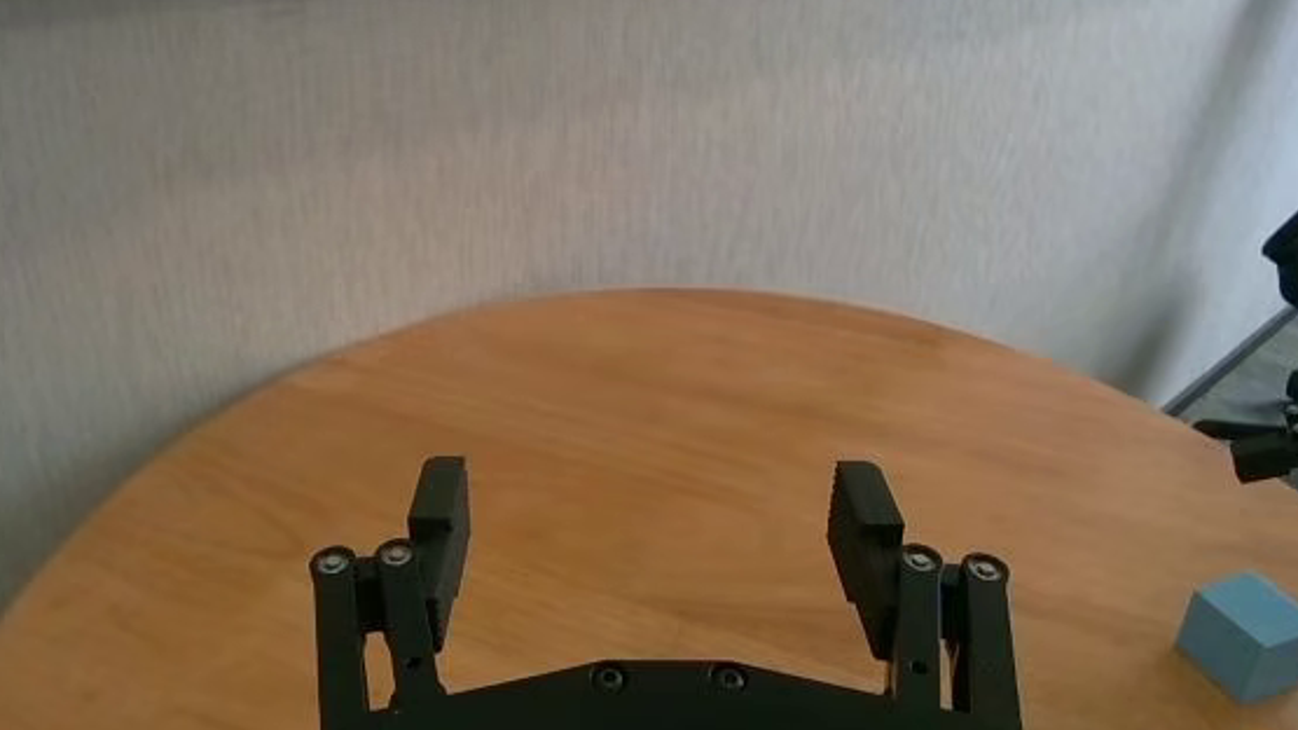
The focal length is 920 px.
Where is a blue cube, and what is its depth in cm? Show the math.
Location: (1245, 632)
Opposite edges: (1216, 682), (1280, 593)
Apparent span = sqrt((1280 - 1216)**2 + (682 - 593)**2) = 110 px
Real span ~ 4.1 cm
Depth = focal length * real span / apparent span = 920 * 4.1 / 110 = 34.3 cm
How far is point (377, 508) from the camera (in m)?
0.43
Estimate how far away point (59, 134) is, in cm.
42.7
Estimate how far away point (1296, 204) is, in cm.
192.2
